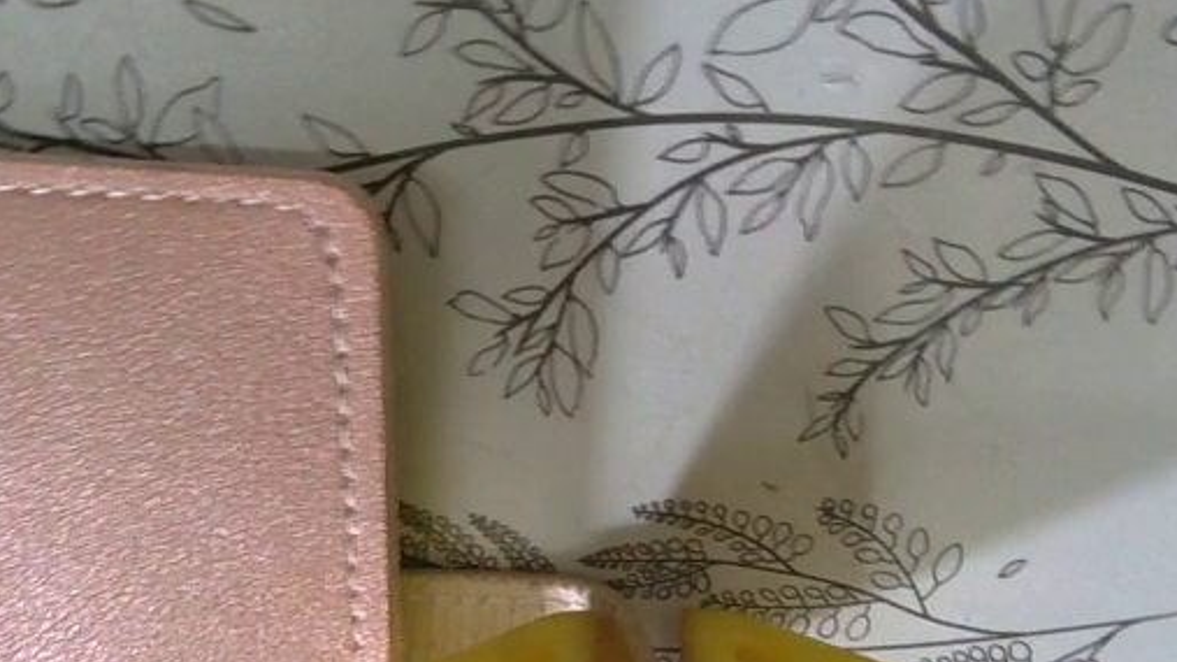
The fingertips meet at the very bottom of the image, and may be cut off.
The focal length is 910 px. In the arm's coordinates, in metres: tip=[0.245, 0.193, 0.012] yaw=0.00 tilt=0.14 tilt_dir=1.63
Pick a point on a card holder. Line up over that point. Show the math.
Card holder: pixel (140, 567)
Spot straight below the gripper: (645, 656)
Offset right in the image ≈ -0.049 m
Offset up in the image ≈ 0.012 m
Image right, in the arm's axes = (cos(yaw), sin(yaw)) = (cos(0.00), sin(0.00)) = (1.000, 0.000)
Image up, in the arm's axes = (-sin(yaw), cos(yaw)) = (0.000, 1.000)
Move = offset right × image right + offset up × image up = -0.049 × (1.000, 0.000) + 0.012 × (0.000, 1.000) = (-0.049, 0.012) m
Target = tip + move = (0.245, 0.193) + (-0.049, 0.012) = (0.196, 0.205) m
Length of the move = √((-0.049)² + 0.012²) = 0.050 m
Already lined up (within 0.02 m)? 0.050 ≥ 0.02, so no
